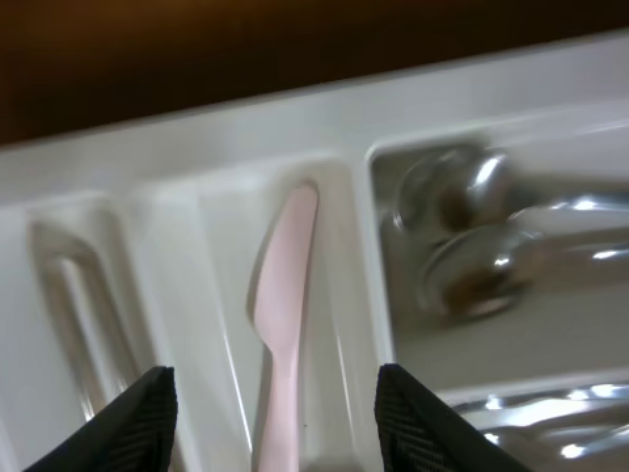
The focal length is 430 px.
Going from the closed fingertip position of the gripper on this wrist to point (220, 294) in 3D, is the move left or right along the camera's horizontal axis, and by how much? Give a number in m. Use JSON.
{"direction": "left", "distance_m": 0.036}

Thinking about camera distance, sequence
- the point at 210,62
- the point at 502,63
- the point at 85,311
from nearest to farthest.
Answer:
the point at 502,63 → the point at 210,62 → the point at 85,311

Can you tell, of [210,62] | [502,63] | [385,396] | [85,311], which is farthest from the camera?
[85,311]

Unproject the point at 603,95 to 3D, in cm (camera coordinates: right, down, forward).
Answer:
(9.2, -4.5, 14.4)

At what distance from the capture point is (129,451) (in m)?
0.07

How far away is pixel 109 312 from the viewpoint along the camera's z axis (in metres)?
0.20

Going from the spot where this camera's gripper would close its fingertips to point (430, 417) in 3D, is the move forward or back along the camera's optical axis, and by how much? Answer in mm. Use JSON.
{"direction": "back", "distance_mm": 25}

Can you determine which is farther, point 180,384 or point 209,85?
point 180,384

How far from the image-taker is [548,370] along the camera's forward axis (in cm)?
21.0

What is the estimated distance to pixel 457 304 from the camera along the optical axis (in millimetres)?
193

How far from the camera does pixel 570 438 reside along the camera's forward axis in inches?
8.67

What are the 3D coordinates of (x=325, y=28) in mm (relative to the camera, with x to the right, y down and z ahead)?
(4, -87, 178)

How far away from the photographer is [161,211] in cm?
18.9

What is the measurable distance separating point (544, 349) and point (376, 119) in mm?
141

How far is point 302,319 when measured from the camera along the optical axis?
210 mm

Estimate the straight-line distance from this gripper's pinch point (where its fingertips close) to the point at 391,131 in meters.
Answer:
0.09

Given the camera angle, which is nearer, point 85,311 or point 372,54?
point 372,54

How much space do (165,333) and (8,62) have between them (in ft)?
0.47

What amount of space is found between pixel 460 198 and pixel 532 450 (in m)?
0.14

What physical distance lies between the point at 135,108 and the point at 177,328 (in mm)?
105

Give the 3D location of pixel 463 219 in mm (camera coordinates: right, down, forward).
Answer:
(63, -7, 187)

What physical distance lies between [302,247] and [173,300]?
6.8 cm

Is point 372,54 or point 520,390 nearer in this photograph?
point 372,54

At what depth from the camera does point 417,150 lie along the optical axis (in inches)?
6.96

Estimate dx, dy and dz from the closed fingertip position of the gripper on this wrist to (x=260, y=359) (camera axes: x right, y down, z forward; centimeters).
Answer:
(-1.8, 2.8, 11.7)

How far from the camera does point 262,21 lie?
176mm

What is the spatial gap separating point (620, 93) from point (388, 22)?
0.09 m
